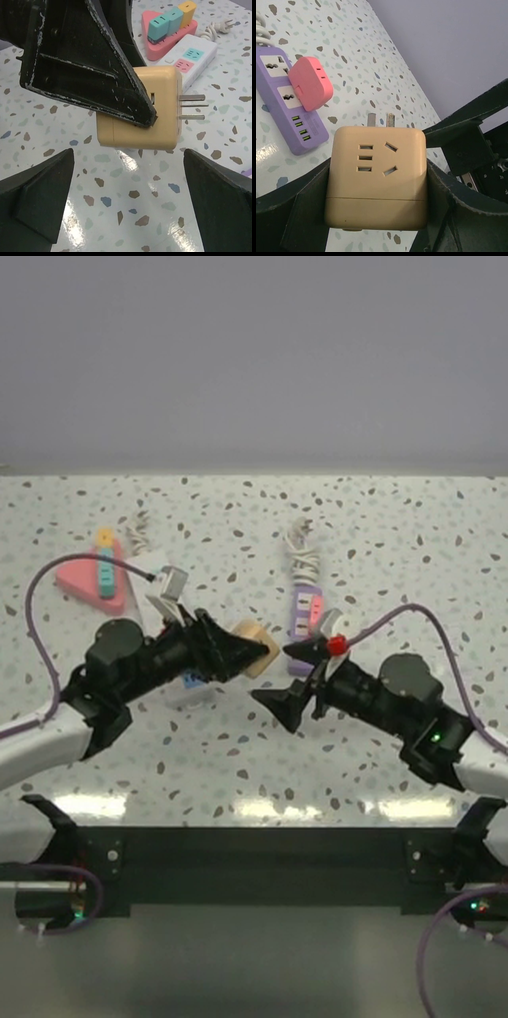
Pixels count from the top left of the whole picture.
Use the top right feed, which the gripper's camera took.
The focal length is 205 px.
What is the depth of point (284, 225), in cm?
7.3
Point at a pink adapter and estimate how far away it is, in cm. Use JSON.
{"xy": [311, 84], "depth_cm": 27.1}
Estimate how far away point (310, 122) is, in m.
0.296
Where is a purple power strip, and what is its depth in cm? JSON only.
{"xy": [283, 99], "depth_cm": 27.8}
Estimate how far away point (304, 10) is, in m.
0.431
